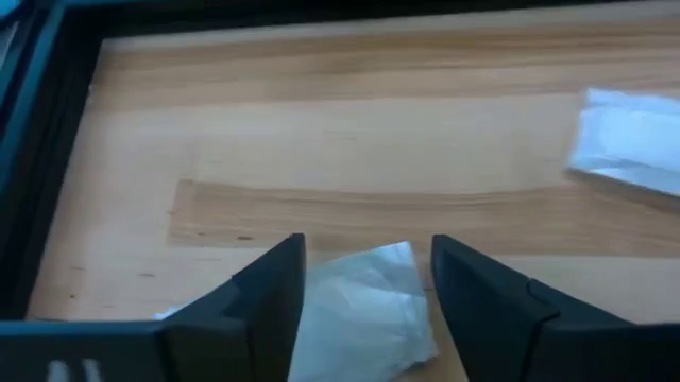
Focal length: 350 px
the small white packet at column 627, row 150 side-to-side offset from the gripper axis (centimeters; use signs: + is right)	8.2
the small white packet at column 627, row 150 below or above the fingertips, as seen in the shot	above
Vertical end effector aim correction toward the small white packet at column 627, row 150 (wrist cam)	up
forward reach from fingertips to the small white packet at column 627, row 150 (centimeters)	1.2
